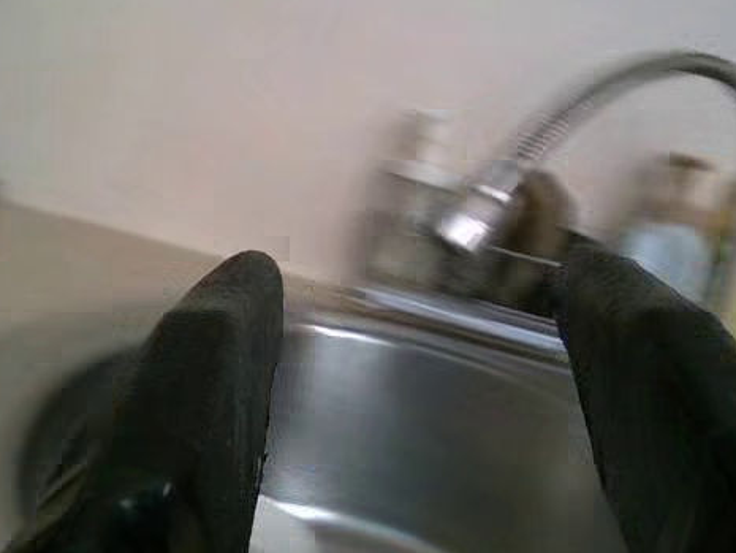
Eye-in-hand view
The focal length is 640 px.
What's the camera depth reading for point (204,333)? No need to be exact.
70mm
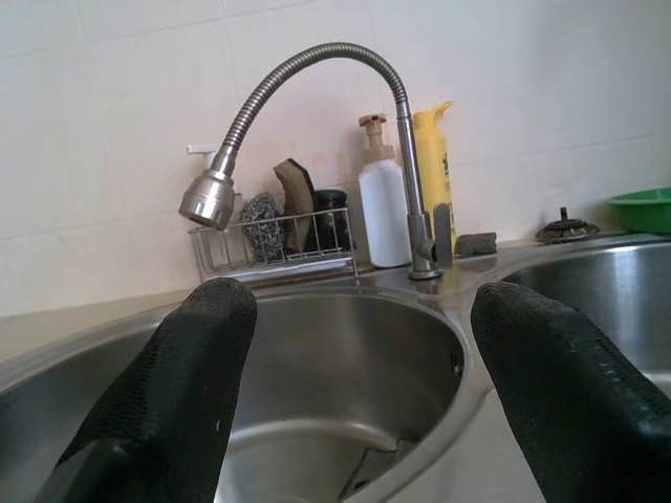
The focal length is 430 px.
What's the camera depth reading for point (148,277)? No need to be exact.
626mm
